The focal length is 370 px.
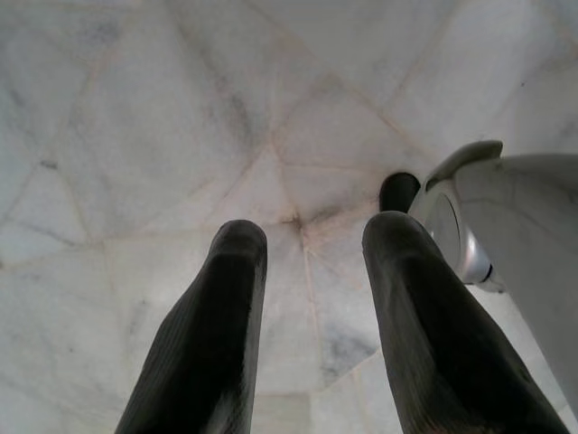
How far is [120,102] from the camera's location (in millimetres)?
629

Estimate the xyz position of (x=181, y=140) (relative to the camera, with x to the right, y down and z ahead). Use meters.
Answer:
(-0.188, -0.129, 0.627)

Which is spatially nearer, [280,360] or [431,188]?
[431,188]

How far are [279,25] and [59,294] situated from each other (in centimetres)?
63.8

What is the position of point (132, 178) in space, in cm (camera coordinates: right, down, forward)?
(-28.2, -6.6, 64.9)

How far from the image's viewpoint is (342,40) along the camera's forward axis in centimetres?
57.6

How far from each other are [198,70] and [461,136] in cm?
44.1

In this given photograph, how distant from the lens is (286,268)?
2.124 feet

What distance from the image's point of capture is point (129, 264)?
0.677 metres

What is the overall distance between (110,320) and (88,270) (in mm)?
104

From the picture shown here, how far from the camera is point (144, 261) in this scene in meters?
0.672

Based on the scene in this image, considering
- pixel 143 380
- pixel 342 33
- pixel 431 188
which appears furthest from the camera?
pixel 342 33

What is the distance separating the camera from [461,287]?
0.223ft

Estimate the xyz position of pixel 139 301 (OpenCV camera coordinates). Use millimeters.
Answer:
(-286, 160, 687)

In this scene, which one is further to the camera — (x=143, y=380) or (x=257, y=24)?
(x=257, y=24)

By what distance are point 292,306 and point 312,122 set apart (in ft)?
1.049

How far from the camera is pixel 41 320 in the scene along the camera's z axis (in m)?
0.723

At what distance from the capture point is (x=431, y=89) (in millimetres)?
580

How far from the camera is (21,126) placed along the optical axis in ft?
2.154

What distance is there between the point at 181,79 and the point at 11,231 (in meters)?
0.439

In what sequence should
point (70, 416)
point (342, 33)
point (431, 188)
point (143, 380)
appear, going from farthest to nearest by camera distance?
point (70, 416), point (342, 33), point (431, 188), point (143, 380)

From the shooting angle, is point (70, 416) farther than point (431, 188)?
Yes

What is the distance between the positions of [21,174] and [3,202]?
0.066m
